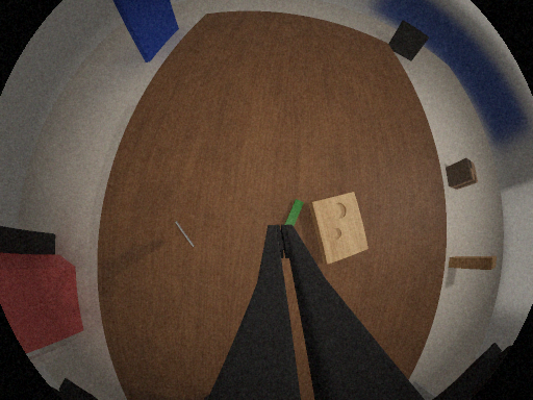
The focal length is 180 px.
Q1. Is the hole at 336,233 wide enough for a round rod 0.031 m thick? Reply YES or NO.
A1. NO

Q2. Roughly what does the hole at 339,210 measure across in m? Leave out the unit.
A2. 0.023

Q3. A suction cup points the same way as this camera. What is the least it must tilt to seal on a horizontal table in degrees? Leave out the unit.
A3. 11

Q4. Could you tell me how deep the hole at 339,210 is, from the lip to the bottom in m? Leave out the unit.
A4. 0.005

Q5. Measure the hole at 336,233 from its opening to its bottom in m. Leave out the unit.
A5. 0.004

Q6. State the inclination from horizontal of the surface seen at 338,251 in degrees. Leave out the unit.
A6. 0

